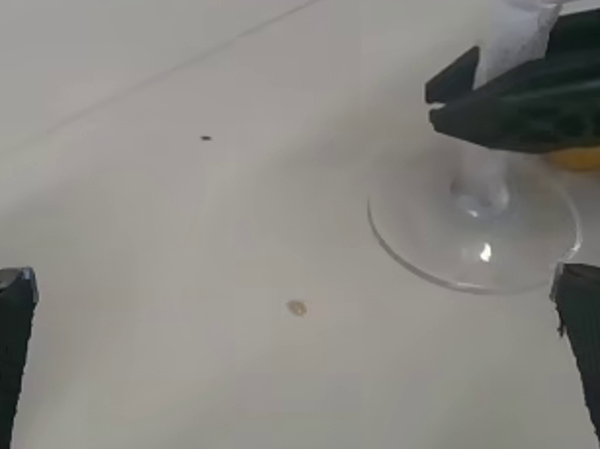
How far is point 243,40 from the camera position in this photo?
0.339 metres

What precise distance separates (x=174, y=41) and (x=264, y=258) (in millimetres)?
138

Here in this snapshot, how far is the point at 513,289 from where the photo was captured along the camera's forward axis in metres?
0.234

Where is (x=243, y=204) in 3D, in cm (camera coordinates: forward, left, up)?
(26.0, 1.9, 0.7)

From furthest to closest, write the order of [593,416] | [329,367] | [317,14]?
[317,14], [329,367], [593,416]

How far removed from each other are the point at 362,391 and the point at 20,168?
0.477 feet

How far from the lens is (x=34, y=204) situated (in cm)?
25.4

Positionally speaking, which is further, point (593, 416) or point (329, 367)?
point (329, 367)

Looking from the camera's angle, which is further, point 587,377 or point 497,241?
point 497,241

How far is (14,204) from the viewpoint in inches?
9.99

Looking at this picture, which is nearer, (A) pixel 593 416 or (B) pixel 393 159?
(A) pixel 593 416

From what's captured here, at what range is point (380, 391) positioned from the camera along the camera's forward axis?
20.9cm

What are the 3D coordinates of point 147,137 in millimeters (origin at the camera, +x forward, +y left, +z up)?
(285, 57, 32)

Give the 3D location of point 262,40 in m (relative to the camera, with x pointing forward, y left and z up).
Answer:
(0.339, 0.017, 0.081)

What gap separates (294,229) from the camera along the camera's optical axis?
0.252 meters

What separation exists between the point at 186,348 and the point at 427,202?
0.097 m

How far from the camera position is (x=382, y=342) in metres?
0.220

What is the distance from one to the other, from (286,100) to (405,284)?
0.102m

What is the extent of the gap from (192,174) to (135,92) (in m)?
0.058

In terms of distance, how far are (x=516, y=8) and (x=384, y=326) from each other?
93mm

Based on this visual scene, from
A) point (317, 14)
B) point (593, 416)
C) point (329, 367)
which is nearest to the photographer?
point (593, 416)

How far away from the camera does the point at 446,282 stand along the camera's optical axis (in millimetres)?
237

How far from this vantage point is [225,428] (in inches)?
7.75
